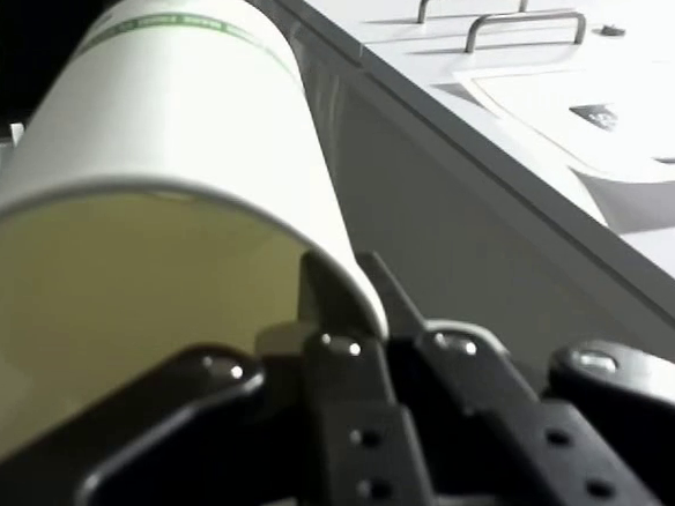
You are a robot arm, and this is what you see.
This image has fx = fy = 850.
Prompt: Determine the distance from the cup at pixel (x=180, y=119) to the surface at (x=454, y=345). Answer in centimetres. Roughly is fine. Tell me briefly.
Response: I'd say 6 centimetres.

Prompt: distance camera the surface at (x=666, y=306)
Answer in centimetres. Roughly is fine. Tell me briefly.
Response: Its depth is about 45 centimetres.

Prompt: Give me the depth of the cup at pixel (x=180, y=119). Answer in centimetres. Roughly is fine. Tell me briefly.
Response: About 15 centimetres.

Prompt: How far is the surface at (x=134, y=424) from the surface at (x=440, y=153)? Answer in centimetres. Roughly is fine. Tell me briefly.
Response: Estimated: 55 centimetres.

